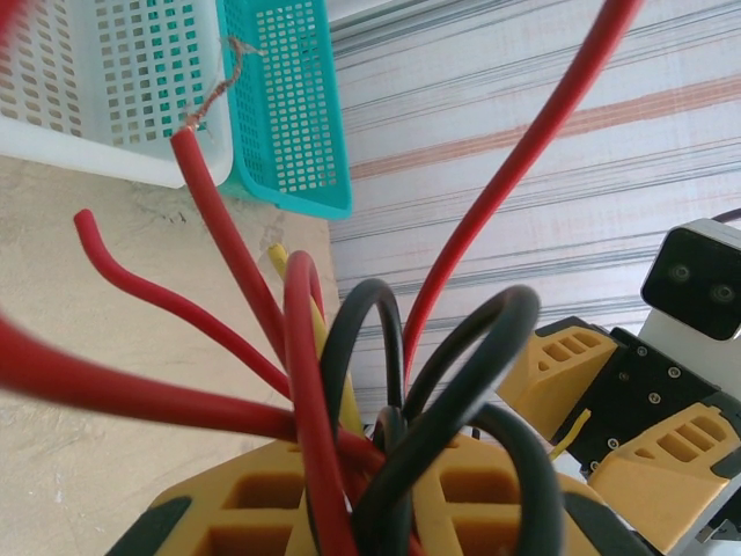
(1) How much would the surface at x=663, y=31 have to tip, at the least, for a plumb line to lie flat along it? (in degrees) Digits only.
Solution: 0
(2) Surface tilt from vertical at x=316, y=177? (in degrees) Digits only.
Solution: 11
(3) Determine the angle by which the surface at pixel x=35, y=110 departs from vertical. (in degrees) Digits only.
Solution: 89
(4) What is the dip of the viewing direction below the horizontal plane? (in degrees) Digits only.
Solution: 18
